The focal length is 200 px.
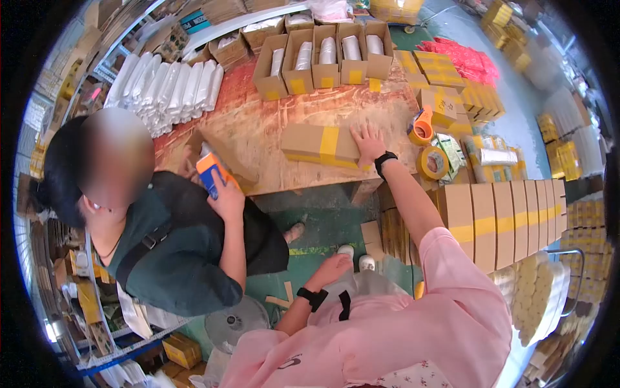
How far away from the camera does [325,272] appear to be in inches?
19.17

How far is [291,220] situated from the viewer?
1.482m

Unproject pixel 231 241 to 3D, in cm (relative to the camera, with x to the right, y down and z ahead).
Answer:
(-21.3, 10.9, 45.5)

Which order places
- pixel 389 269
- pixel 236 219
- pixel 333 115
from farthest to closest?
pixel 389 269
pixel 333 115
pixel 236 219

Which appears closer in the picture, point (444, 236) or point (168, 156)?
point (444, 236)

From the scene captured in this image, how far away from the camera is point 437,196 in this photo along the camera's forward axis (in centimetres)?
52.8

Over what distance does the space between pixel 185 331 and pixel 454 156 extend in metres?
2.769

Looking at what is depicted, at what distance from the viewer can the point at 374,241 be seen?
1.382m

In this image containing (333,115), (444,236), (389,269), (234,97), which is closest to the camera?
(444,236)

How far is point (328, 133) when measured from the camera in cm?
59.8

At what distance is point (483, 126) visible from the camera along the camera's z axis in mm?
1411

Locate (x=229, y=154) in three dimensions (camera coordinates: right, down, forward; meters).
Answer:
(-0.364, -0.181, 0.755)

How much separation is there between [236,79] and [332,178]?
2.409 ft

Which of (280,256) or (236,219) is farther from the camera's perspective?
(280,256)

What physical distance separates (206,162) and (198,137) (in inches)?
9.75

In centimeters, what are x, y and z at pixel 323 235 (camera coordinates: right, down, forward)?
(4.5, 27.2, 144.9)

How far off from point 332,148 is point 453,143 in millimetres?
577

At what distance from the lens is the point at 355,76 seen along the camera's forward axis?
707 millimetres

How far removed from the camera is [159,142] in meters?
0.867

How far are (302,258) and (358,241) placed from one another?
0.429 meters

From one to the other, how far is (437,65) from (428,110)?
2.552 ft

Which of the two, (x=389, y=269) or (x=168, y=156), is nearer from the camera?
(x=168, y=156)

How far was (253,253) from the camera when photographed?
757mm
